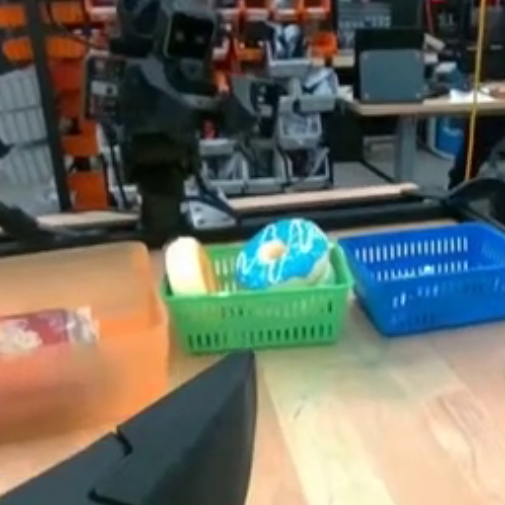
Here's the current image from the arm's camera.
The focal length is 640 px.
distance from camera to the white-frosted donut @ (188, 265)?
I'd estimate 51cm.
I'd like to know the width of the blue doughnut @ (285, 257).
It measures about 8cm.
How far from the camera would you say the blue doughnut @ (285, 257) is?
51cm.
